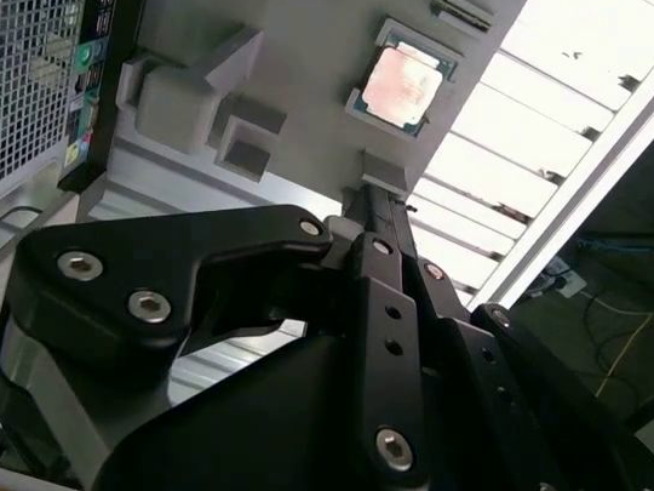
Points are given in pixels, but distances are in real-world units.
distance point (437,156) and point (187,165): roughly 19.0 cm
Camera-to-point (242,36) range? roughly 28.6 cm
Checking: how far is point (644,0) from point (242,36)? roughly 25.1 cm
